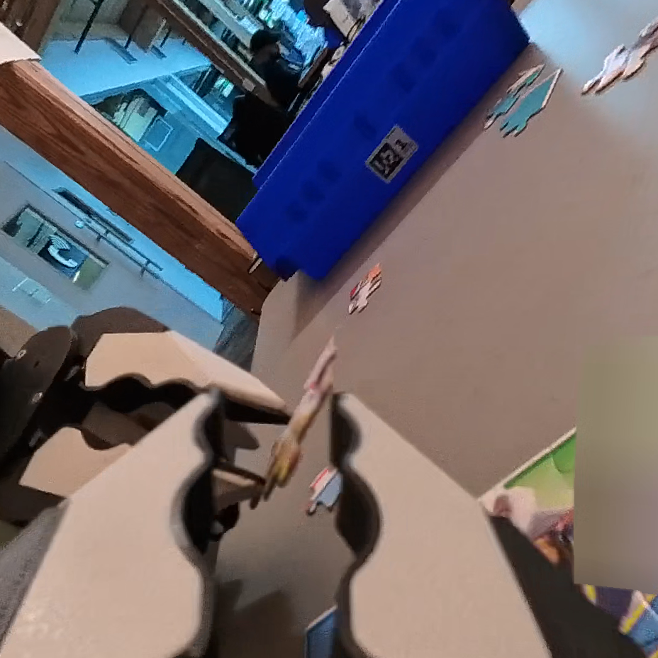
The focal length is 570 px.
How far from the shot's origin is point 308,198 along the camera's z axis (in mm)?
573

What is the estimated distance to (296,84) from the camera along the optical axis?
451.2 cm

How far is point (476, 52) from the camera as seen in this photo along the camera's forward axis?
54.0cm

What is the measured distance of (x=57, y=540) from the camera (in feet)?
0.258

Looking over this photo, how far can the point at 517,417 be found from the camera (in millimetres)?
228

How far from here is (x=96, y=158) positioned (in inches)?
73.76

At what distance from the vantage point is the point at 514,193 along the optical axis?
1.228 ft
